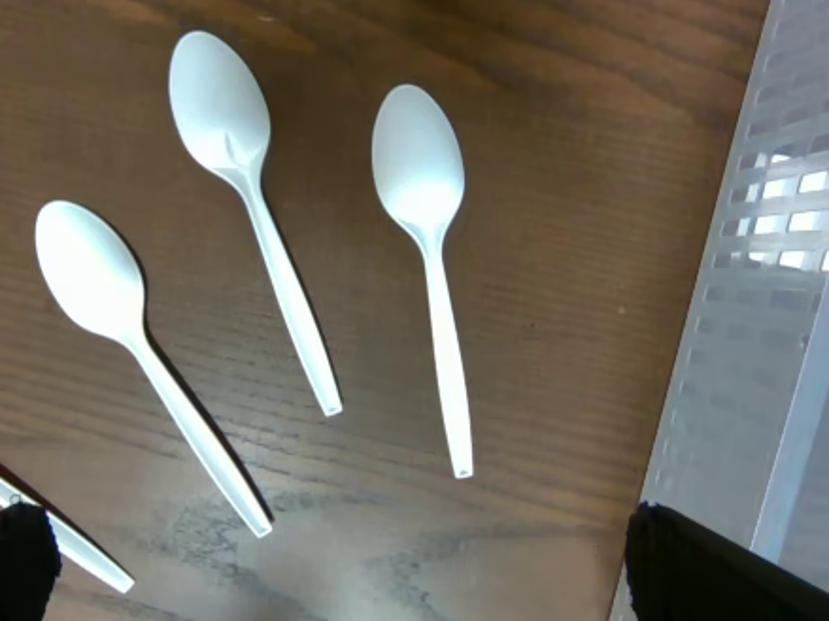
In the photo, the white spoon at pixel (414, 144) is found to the right of the gripper.
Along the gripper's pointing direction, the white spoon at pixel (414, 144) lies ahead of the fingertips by 0.188 m.
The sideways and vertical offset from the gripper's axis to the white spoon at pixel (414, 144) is 0.034 m to the right and 0.027 m up.
